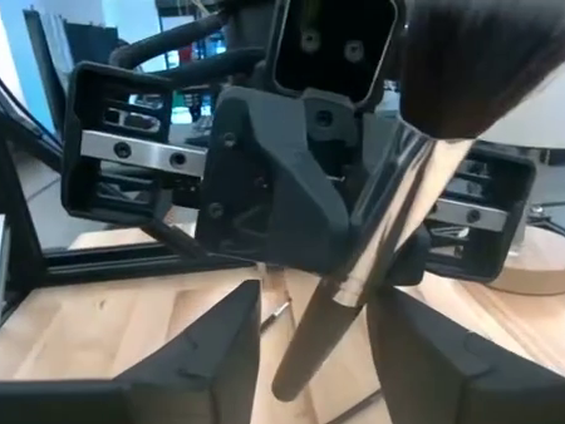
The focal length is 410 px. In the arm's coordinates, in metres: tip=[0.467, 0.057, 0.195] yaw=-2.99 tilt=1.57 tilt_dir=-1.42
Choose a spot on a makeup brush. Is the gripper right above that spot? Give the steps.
Makeup brush: at (485, 49)
Where the gripper would land: (318, 296)
Error right in the image ≈ 0.024 m
Error up in the image ≈ -0.030 m, ignoring height (the point only appears above the landing spot because of the viewpoint)
Image right, in the arm's axes = (cos(yaw), sin(yaw)) = (cos(-2.99), sin(-2.99)) = (-0.989, -0.151)
Image up, in the arm's axes = (-sin(yaw), cos(yaw)) = (0.151, -0.989)
Move = error right × image right + error up × image up = 0.024 × (-0.989, -0.151) + (-0.030) × (0.151, -0.989) = (-0.028, 0.026) m
Target = tip + move = (0.467, 0.057) + (-0.028, 0.026) = (0.439, 0.083) m
Distance to move = √((-0.028)² + 0.026²) = 0.038 m
Lined up (within 0.02 m)? 0.038 ≥ 0.02, so no
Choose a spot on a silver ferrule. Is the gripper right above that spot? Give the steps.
Silver ferrule: at (414, 173)
Where the gripper would land: (318, 296)
Error right in the image ≈ 0.017 m
Error up in the image ≈ -0.020 m, ignoring height (the point only appears above the landing spot because of the viewpoint)
Image right, in the arm's axes = (cos(yaw), sin(yaw)) = (cos(-2.99), sin(-2.99)) = (-0.989, -0.151)
Image up, in the arm's axes = (-sin(yaw), cos(yaw)) = (0.151, -0.989)
Move = error right × image right + error up × image up = 0.017 × (-0.989, -0.151) + (-0.020) × (0.151, -0.989) = (-0.020, 0.017) m
Target = tip + move = (0.467, 0.057) + (-0.020, 0.017) = (0.447, 0.074) m
Distance to move = √((-0.020)² + 0.017²) = 0.026 m
Lined up (within 0.02 m)? 0.026 ≥ 0.02, so no
